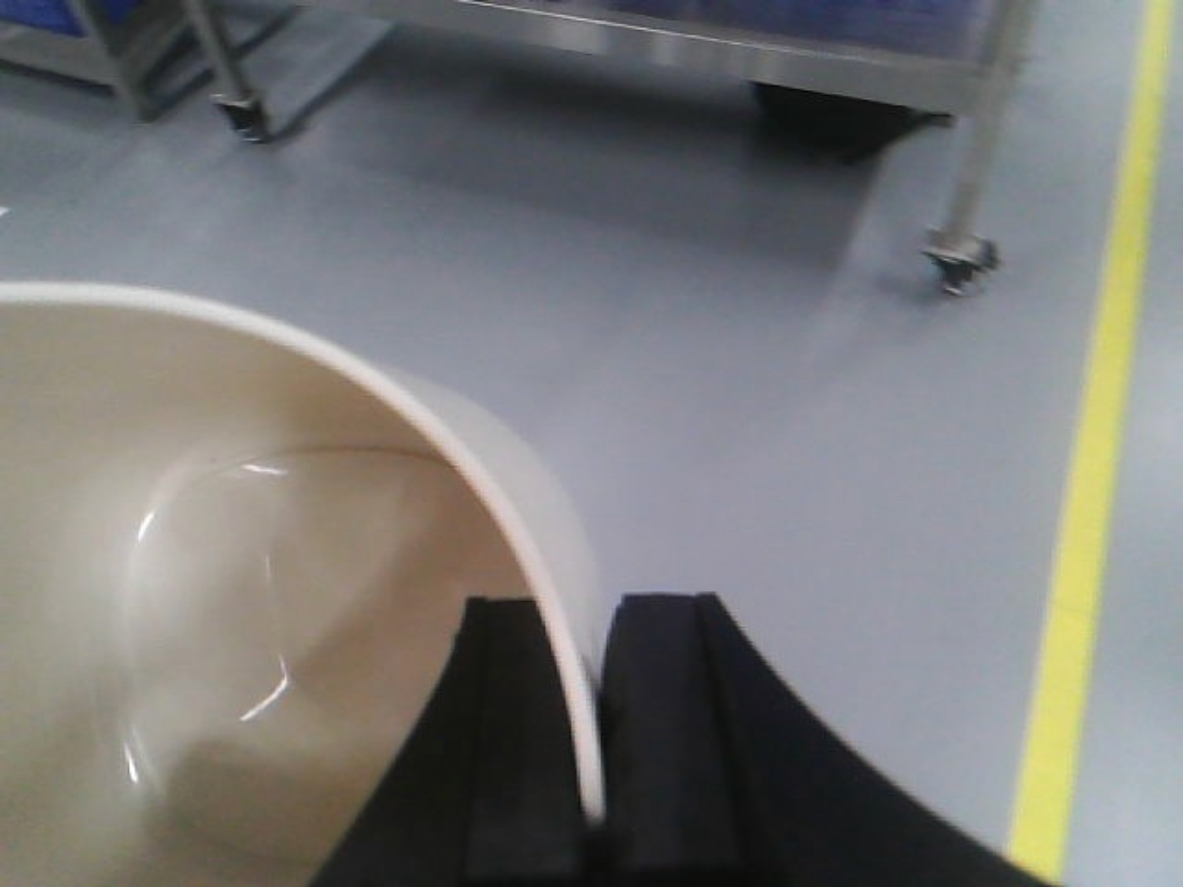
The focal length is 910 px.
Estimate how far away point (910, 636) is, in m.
1.135
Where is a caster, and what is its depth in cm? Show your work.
Position in the image: (967, 259)
Opposite edges: (935, 263), (995, 269)
Size in the image = √((995 - 935)² + (269 - 263)²) = 60 px
Actual size ≈ 9.0 cm
Depth = focal length × actual size / size in the image = 910 × 9.0 / 60 = 136.5 cm
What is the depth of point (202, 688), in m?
0.199
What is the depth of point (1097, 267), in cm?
151.6
